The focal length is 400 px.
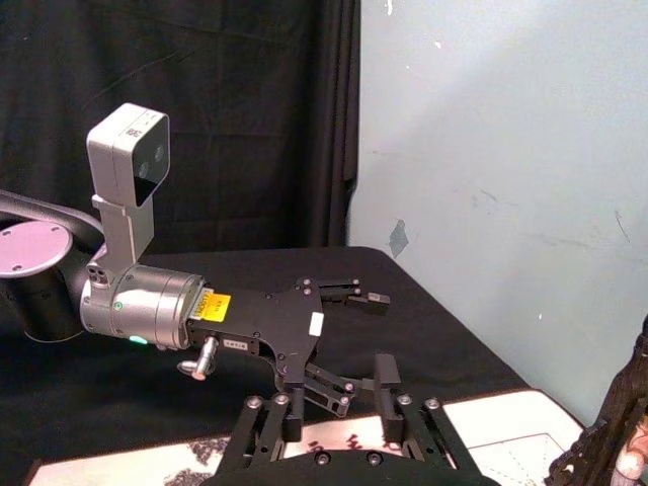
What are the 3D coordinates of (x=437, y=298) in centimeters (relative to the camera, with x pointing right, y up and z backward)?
(18.3, -8.7, -62.6)

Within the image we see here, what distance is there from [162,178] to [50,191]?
2.087 feet

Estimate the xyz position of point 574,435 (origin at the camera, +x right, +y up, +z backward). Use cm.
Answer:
(23.7, -18.1, -37.0)

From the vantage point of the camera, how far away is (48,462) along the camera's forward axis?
316 millimetres

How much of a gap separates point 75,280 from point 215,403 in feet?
0.598

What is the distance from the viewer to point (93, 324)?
284mm

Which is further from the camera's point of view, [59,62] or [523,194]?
[59,62]

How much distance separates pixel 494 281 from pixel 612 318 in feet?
0.503

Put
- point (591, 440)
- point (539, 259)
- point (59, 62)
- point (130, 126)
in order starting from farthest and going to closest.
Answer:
point (59, 62) > point (539, 259) > point (591, 440) > point (130, 126)

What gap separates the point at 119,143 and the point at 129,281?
0.130 m

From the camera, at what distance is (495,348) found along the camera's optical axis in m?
0.505

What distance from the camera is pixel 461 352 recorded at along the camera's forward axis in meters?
0.489

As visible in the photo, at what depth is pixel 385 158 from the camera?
2.506 feet

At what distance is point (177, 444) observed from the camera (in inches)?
13.38

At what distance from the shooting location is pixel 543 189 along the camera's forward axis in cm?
42.3

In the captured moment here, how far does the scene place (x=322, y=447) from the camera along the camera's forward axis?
1.146 feet

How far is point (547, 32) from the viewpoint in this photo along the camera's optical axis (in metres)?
0.404

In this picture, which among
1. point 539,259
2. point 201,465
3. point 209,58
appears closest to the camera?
point 201,465

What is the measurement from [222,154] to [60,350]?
508 mm

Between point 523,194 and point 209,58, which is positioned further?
point 209,58

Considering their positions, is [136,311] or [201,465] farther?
[201,465]

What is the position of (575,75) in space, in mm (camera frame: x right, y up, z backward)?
(243, 160, -377)

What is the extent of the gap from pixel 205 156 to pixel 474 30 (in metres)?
0.548
